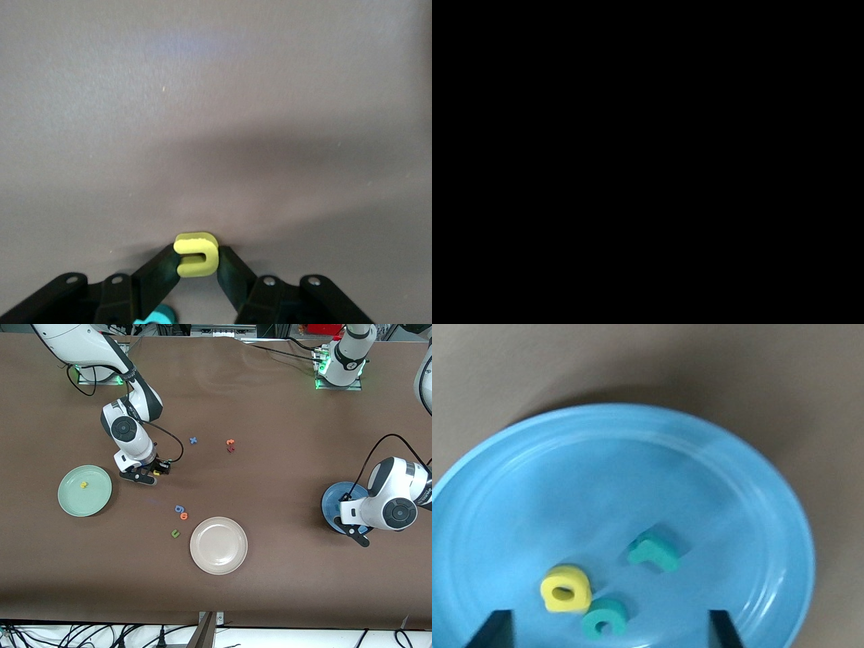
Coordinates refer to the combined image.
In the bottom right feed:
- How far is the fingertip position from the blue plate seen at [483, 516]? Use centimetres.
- 8.2 centimetres.
